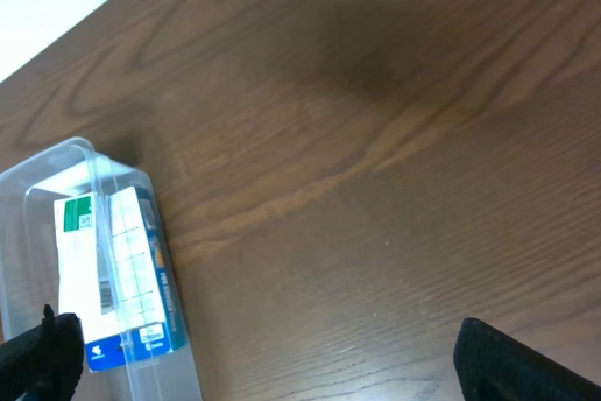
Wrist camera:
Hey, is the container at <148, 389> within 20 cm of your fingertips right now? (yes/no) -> no
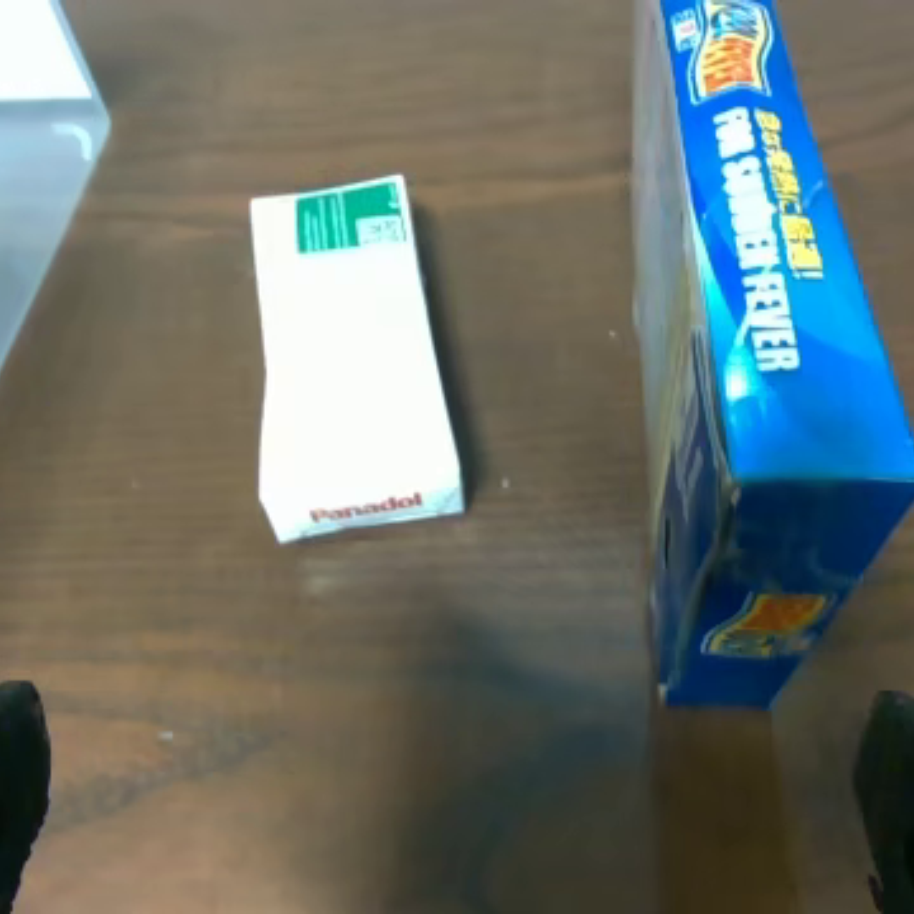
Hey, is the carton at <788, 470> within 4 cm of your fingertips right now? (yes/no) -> no
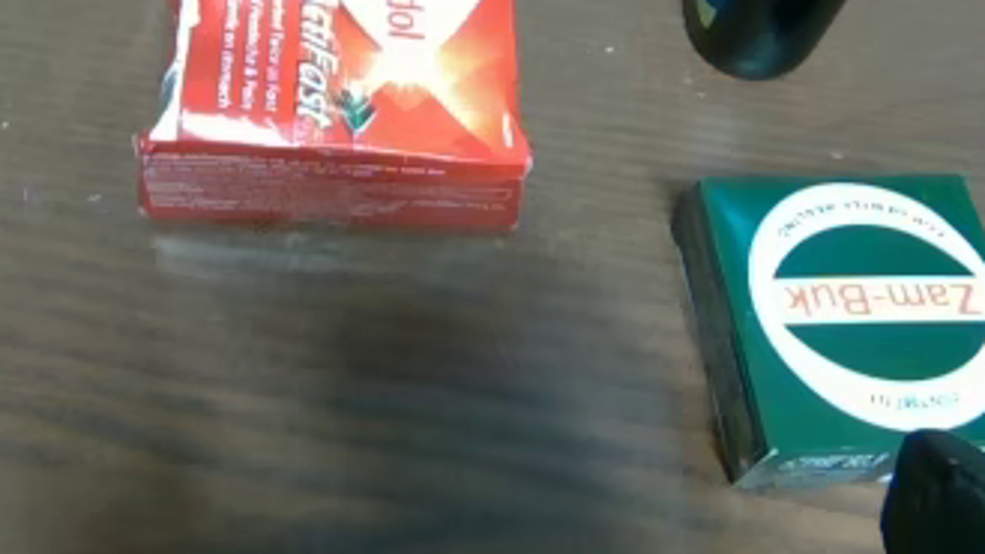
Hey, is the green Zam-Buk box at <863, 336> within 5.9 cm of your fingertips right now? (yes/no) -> no
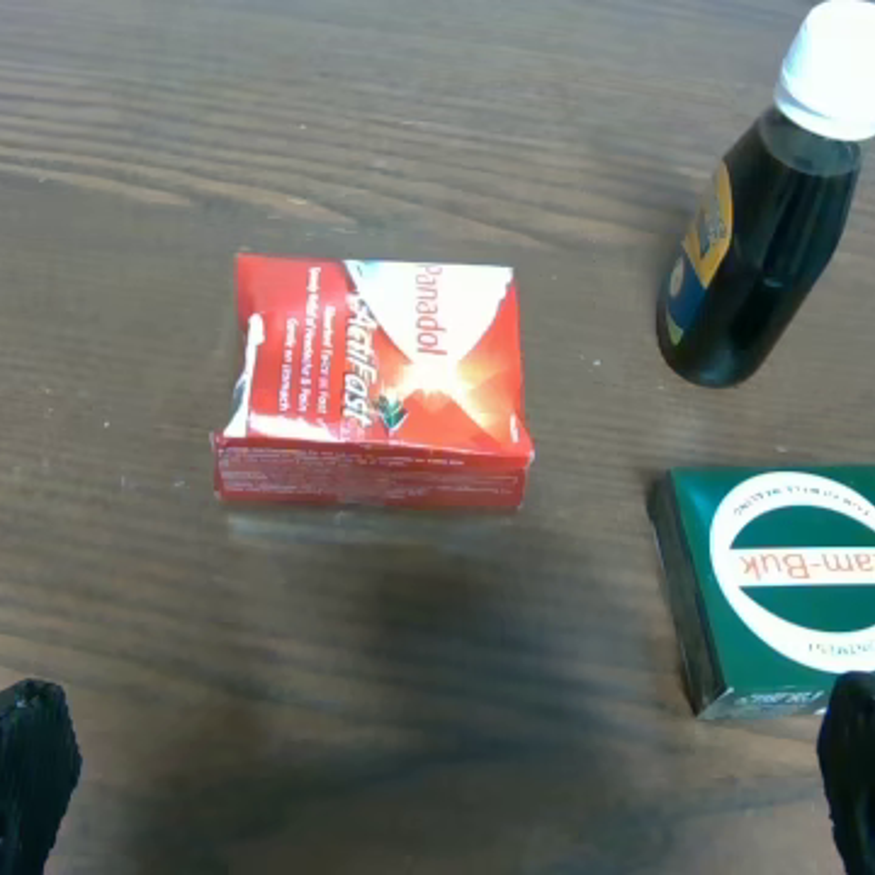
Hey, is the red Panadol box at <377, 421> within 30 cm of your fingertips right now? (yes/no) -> yes
